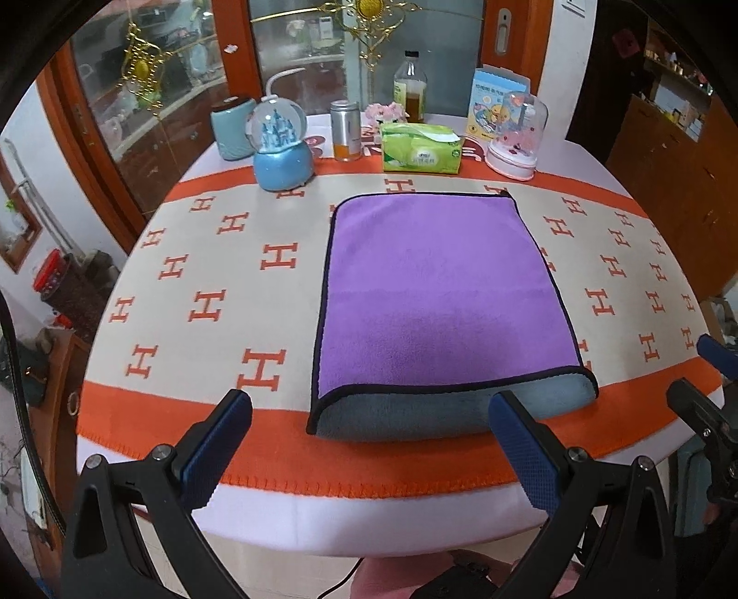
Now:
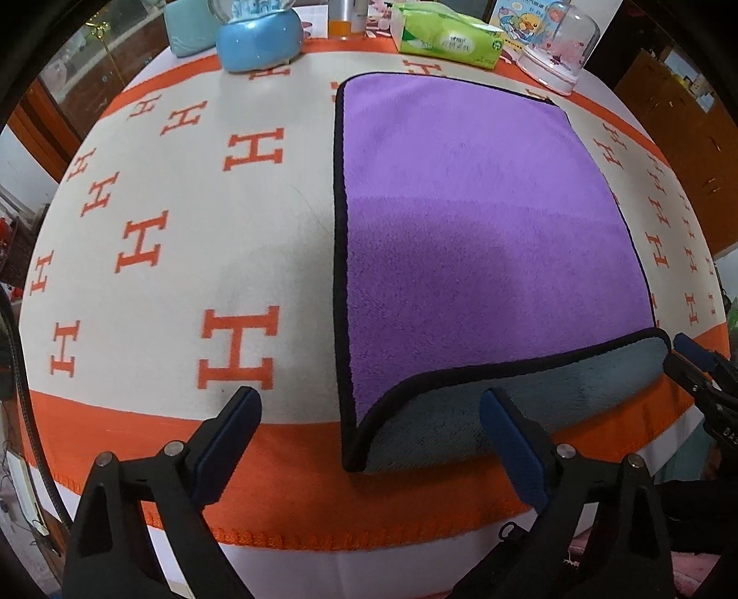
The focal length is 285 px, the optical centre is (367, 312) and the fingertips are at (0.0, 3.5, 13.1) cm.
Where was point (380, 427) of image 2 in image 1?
[325, 408]
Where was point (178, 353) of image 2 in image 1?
[226, 370]
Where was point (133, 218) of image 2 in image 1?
[202, 290]
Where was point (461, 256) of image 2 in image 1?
[390, 325]
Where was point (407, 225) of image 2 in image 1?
[360, 308]
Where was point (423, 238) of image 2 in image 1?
[368, 316]
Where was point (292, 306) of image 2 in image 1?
[293, 350]
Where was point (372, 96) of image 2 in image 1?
[354, 218]
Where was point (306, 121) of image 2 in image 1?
[312, 237]
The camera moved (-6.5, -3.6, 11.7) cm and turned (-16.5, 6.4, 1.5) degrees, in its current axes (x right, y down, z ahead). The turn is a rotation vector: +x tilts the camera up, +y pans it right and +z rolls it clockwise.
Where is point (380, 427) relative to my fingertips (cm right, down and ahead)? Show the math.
Match in image 1: (325, 408)
Lens distortion: small
With the camera's turn undone = (325, 408) rotated by (16.5, -6.4, -1.5) degrees = (296, 325)
Parallax in y = 325 − 427 = -102 px
Pixels from centre = 325 − 312 = 13 px
Depth = (focal length × move down − pixels from centre × move ahead) / parallax = (285 × (-3.6) − 13 × 11.7) / (-102) = (-1026 − 152.1) / (-102) = -1178.1 / (-102) = 11.5 cm
Right of the camera ≈ 0.6 cm
Down from the camera ≈ 5.0 cm
Offset = (right, down, depth) − fingertips = (0.6, 5.0, 11.5) − (0.0, 3.5, 13.1) = (0.6, 1.5, -1.6) cm
Between the fingers? maybe
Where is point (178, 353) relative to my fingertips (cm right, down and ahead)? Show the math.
Match in image 1: (226, 370)
Lens distortion: too large to triangulate
Depth ≈ 13.7 cm
Right of the camera ≈ -10.9 cm
Down from the camera ≈ 2.4 cm
Offset = (right, down, depth) − fingertips = (-10.9, 2.4, 13.7) − (0.0, 3.5, 13.1) = (-10.9, -1.1, 0.6) cm
Between the fingers? no
